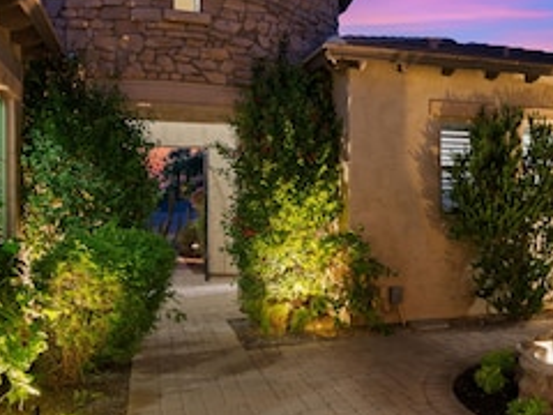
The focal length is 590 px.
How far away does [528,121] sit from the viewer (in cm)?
891

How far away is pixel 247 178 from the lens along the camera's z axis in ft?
29.6

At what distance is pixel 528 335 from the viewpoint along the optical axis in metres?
7.80

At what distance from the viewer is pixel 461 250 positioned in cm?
896

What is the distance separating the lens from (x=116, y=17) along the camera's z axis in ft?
32.9

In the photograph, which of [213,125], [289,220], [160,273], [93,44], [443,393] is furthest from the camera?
[213,125]

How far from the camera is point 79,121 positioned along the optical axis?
929 cm

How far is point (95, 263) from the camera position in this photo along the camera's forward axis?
5879 mm

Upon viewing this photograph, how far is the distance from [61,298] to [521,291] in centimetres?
630

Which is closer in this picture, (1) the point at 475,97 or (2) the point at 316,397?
(2) the point at 316,397

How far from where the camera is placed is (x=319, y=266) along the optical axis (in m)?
8.22

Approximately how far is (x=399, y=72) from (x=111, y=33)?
15.6ft

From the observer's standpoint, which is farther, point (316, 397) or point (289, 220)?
point (289, 220)

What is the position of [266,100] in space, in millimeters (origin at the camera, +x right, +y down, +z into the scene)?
(-90, -1720, 9484)

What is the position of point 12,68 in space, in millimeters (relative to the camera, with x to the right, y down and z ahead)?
(-3208, -1761, 7979)

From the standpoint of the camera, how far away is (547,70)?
8.66 meters

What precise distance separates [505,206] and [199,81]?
5491 mm

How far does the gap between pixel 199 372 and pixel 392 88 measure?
482 centimetres

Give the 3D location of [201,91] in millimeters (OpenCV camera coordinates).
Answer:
(-1173, -1983, 10242)

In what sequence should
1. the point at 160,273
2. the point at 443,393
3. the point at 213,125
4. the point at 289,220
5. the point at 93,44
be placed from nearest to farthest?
the point at 443,393
the point at 160,273
the point at 289,220
the point at 93,44
the point at 213,125

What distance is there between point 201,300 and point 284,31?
5.39 meters

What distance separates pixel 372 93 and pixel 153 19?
3.96 metres

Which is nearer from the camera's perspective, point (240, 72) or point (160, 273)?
point (160, 273)
